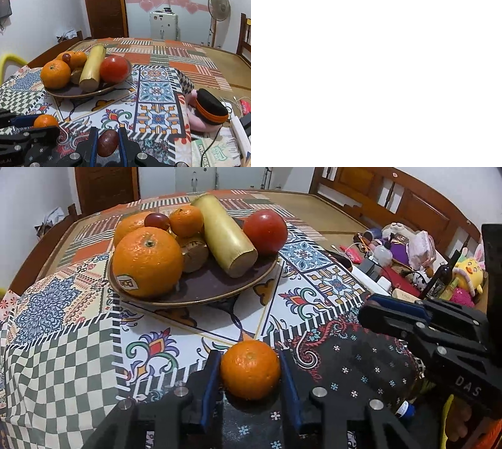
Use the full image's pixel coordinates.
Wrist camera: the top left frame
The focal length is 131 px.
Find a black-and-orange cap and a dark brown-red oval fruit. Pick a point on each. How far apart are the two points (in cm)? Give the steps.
Black-and-orange cap: at (211, 107), depth ≈ 27.4 cm
Dark brown-red oval fruit: at (107, 142), depth ≈ 11.3 cm
Gap across the image ≈ 29.2 cm
Depth gap = 27.4 - 11.3 = 16.1 cm
Straight-line distance = √(gap across the image² + depth gap²) = √(29.2² + 16.1²) = 33.3 cm
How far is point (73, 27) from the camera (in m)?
2.189
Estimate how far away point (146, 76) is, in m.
0.274
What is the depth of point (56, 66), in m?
0.231
